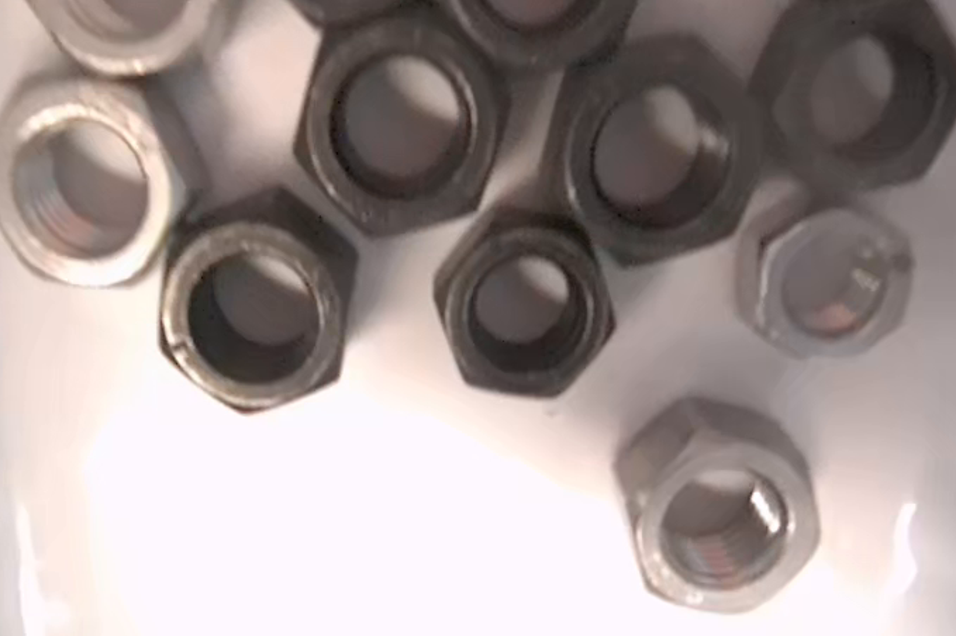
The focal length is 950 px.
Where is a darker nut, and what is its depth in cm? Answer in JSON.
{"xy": [856, 141], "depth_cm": 11.9}
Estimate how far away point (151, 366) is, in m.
0.13
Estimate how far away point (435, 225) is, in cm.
11.9
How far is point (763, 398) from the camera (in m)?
0.13
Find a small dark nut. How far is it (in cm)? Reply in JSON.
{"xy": [510, 358], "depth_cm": 12.4}
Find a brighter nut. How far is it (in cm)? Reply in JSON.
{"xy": [715, 481], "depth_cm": 13.1}
